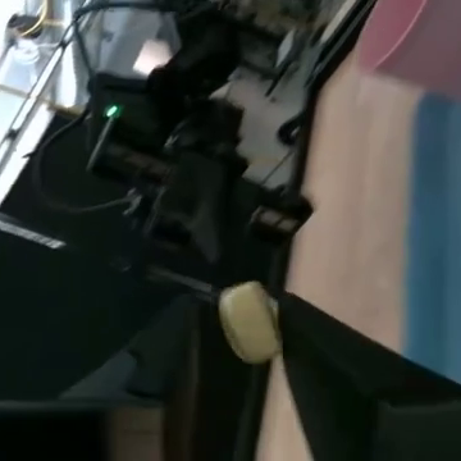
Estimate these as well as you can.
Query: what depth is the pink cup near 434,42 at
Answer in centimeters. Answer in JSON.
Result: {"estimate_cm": 27.0}
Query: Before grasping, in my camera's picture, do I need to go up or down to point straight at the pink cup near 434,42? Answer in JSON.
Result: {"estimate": "up"}
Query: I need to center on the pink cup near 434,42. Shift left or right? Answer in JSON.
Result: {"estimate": "right"}
